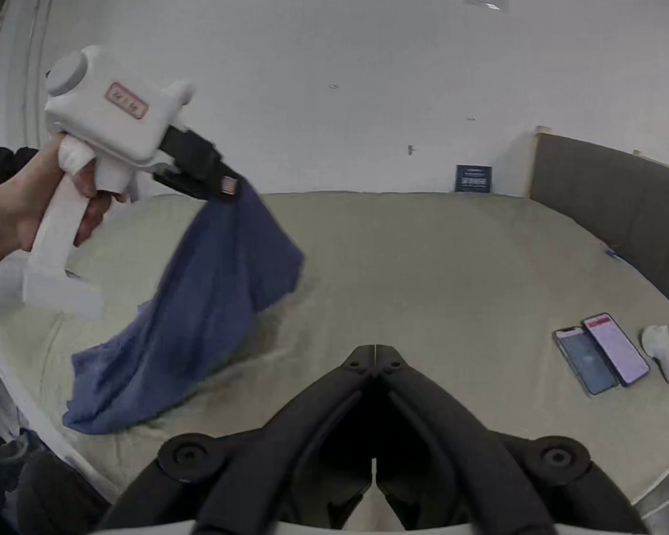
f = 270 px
Q1. Need to know the nearer one: the spot at pixel (x=422, y=170) or the spot at pixel (x=569, y=170).
A1. The spot at pixel (x=569, y=170).

Q2. What distance is the spot at pixel (x=377, y=156) from the camera at?
A2. 107.6 cm.

Q3. Work out how far the spot at pixel (x=303, y=201) is from the camera's viewpoint.
A3. 103.5 cm.

Q4. From the spot at pixel (x=356, y=149), how far is the spot at pixel (x=569, y=170)?
A4. 87.2 cm.

